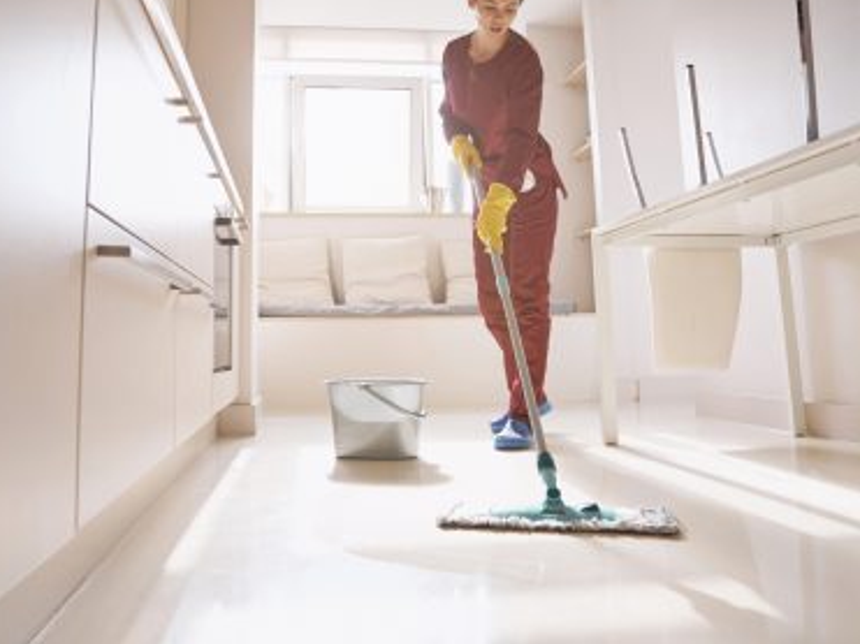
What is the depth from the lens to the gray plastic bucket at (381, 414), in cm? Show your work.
Opposite edges: (329, 416), (424, 416)
True size across the view ≈ 25.0 cm
Apparent size = 424 - 329 = 95 px
Focal length ≈ 680 px
Depth = focal length * true size / apparent size = 680 * 25.0 / 95 = 178.9 cm
